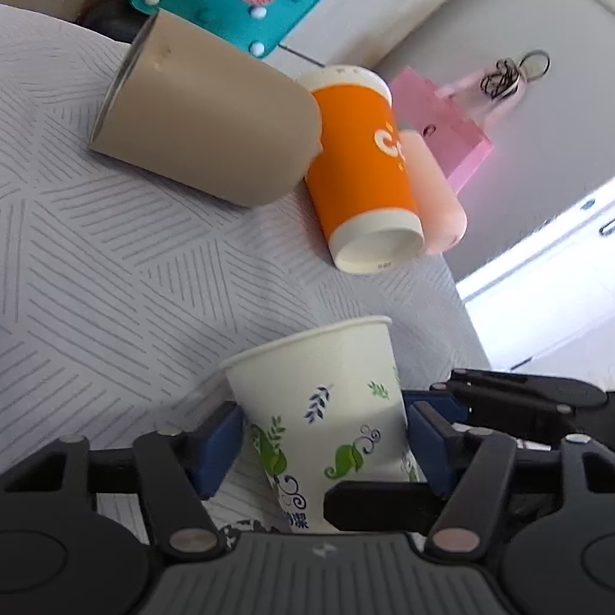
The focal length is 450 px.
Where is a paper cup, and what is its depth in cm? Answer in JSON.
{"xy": [321, 397], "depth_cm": 14.1}
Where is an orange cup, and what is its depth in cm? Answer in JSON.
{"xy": [357, 183], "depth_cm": 26.1}
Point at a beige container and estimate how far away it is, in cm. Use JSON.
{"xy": [190, 110], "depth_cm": 17.2}
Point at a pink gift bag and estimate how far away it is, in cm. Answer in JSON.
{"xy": [457, 142], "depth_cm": 84.0}
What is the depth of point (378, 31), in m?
0.986
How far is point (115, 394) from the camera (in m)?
0.148
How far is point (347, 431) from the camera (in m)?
0.141
